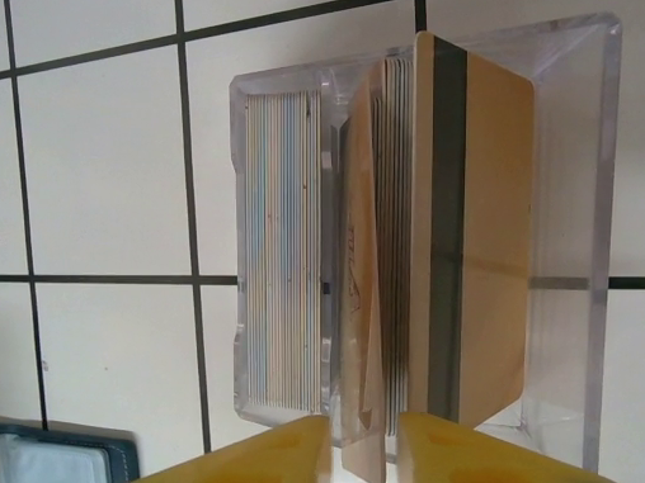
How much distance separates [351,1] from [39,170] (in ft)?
0.554

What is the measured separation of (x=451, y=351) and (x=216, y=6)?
0.540ft

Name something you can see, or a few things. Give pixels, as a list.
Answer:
- clear plastic tray (583, 199)
- beige plastic credit card (361, 326)

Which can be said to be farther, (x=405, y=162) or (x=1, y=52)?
(x=1, y=52)

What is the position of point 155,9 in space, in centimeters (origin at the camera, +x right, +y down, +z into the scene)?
(-6.9, -9.6, 21.4)

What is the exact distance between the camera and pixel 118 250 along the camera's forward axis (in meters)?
0.231

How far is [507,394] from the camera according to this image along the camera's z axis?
0.431 ft

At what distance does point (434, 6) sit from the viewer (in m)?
0.167

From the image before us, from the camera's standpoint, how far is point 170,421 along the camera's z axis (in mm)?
225

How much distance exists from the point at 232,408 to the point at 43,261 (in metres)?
0.122

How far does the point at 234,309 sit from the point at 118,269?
2.48 inches

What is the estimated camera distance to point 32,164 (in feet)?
0.821

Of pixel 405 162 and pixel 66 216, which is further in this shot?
pixel 66 216

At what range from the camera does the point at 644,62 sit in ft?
0.468

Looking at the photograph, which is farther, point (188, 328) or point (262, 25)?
point (188, 328)

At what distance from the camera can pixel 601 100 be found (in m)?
0.147

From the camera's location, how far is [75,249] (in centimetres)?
24.2

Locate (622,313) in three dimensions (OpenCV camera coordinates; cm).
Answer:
(9.3, 2.2, 14.9)
